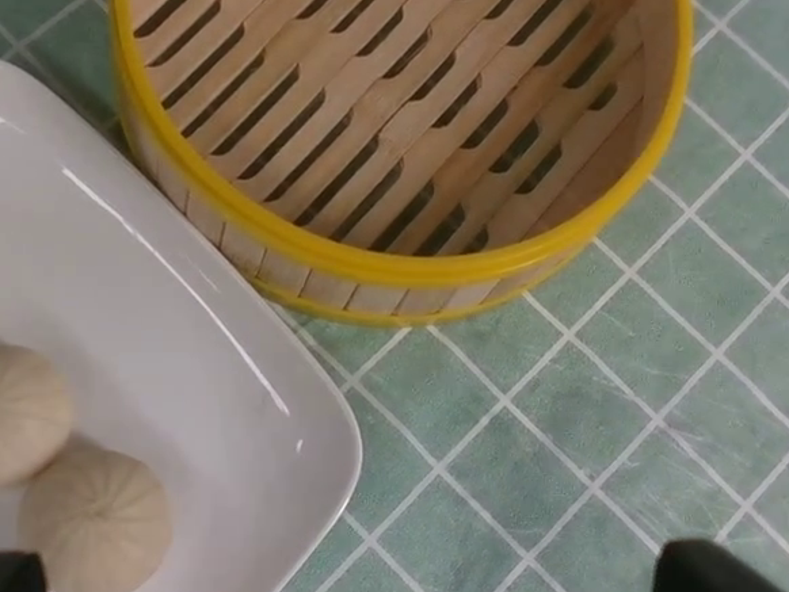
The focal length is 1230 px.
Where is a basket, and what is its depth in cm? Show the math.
Location: (400, 15)
Edges: (117, 67), (688, 67)
Apparent size = 688 − 117 = 571 px
Real size ≈ 21.6 cm
Depth = focal length × real size ÷ apparent size = 1230 × 21.6 ÷ 571 = 46.5 cm
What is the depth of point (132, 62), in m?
0.444
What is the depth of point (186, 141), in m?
0.480
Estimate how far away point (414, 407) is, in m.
0.487
